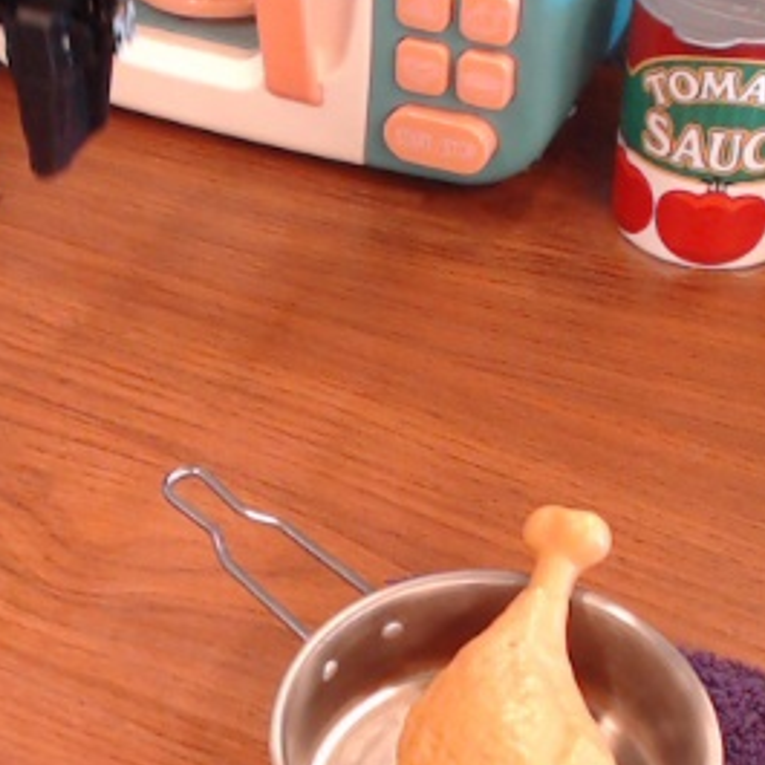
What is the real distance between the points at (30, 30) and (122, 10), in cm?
2.3
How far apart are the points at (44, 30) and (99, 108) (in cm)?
4.5
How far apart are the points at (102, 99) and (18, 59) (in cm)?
3.5
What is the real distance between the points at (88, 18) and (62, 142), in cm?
3.5
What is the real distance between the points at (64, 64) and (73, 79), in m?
0.006
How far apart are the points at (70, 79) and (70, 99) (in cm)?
0.6
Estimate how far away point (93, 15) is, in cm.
42.1
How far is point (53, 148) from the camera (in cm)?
44.5
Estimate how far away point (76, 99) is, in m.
0.452
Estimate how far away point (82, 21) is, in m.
0.421
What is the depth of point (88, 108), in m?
0.459
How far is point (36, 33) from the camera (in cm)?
41.7
